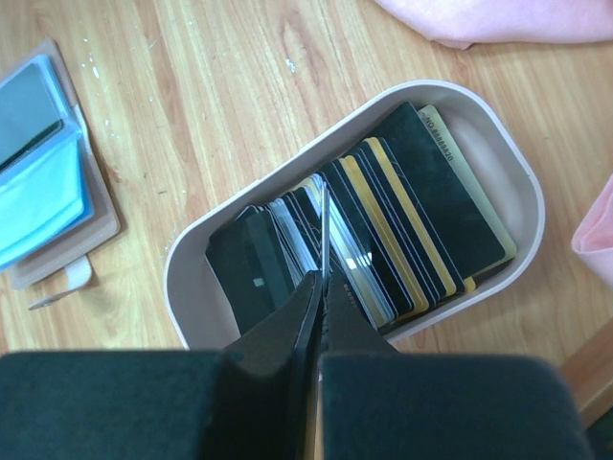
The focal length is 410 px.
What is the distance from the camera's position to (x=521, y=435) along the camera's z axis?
0.028 m

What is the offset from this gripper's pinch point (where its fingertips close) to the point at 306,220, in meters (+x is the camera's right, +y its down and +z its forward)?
(-0.006, -0.023, 0.066)

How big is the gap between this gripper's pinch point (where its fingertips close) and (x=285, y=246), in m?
0.072

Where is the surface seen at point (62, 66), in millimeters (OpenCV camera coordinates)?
(-177, -119, 313)

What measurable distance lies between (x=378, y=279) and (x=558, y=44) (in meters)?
0.147

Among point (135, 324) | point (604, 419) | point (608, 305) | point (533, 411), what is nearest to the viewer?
point (533, 411)

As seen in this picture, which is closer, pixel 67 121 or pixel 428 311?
pixel 428 311

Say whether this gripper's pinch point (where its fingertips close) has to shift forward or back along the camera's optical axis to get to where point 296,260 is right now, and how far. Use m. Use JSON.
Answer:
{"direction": "forward", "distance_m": 0.068}

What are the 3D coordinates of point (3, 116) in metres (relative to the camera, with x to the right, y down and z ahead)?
(-0.222, -0.084, 0.320)

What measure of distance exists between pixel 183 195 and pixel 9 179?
147 millimetres

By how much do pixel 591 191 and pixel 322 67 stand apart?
6.26 inches

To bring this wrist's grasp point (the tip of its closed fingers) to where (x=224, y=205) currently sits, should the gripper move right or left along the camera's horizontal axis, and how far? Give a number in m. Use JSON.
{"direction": "left", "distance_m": 0.048}

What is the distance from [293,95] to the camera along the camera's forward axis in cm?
24.8

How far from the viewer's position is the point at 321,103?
241 mm

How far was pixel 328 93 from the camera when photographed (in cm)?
24.0

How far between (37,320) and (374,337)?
326 mm

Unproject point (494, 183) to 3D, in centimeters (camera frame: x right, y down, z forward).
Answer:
(9.3, -2.3, 19.6)

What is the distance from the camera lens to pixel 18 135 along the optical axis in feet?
1.033

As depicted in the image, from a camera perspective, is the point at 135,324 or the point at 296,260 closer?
the point at 296,260

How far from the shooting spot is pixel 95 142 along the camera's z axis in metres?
0.305

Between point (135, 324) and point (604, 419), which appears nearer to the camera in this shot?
point (604, 419)

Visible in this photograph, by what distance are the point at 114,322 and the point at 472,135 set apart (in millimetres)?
263

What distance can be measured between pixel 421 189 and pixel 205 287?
0.455ft

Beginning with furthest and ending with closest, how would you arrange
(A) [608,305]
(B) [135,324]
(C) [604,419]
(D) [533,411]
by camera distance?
(B) [135,324] → (A) [608,305] → (C) [604,419] → (D) [533,411]

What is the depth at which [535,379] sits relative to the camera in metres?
0.031

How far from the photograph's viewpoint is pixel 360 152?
20.4cm

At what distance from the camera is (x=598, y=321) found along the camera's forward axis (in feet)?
0.615
